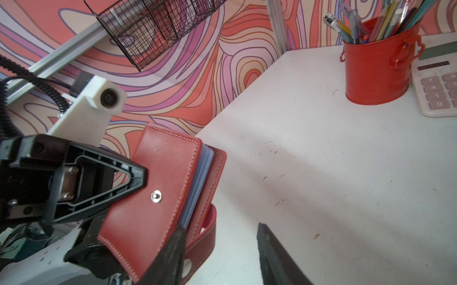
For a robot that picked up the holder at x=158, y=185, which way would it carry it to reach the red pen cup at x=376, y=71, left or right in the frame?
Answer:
Right.
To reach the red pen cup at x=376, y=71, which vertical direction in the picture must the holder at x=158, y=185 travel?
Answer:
Up.
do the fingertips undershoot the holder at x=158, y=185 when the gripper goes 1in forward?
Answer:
Yes.
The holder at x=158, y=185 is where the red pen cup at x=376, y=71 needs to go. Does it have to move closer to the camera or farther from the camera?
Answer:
Closer.
